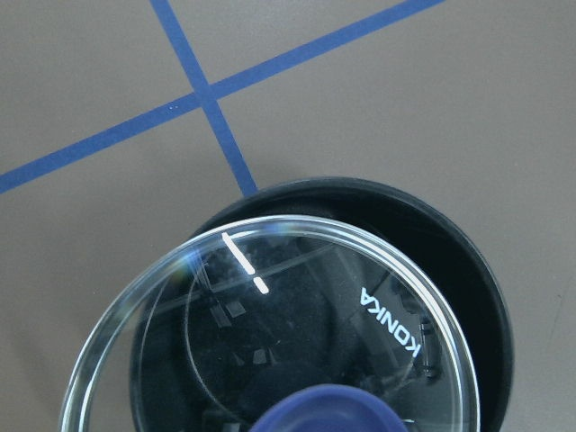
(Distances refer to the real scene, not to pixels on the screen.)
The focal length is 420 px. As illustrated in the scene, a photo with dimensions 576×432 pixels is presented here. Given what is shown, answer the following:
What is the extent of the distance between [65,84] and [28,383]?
7.18 inches

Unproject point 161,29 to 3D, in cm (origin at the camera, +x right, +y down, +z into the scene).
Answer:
(-7.8, -11.6, 25.7)

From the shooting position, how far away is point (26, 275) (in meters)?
0.25

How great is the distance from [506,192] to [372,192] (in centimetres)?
14.5

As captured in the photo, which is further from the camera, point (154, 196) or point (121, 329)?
point (154, 196)

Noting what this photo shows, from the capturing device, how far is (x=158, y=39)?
0.26 m

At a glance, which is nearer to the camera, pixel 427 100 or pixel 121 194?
pixel 121 194

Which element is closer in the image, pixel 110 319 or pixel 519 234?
pixel 110 319

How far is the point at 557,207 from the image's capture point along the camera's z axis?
0.29 m

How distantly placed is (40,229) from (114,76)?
10.3cm

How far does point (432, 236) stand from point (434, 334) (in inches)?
1.95

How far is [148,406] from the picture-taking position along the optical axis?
200 millimetres

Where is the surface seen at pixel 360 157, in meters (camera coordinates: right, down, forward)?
(0.047, -0.040, 0.273)

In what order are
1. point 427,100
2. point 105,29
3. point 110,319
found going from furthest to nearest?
point 427,100
point 105,29
point 110,319

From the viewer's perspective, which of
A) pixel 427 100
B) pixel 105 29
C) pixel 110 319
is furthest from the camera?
pixel 427 100

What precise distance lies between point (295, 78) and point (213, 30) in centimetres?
5.9

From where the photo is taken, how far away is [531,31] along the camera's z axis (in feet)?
0.94

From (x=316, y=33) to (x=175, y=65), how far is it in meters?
0.09

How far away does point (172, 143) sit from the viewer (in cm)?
25.9

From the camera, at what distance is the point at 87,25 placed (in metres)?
0.25

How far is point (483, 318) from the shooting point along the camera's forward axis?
0.20m

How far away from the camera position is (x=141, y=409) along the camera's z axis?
0.651 ft

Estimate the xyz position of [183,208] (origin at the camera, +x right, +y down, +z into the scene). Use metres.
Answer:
(-0.065, -0.006, 0.260)
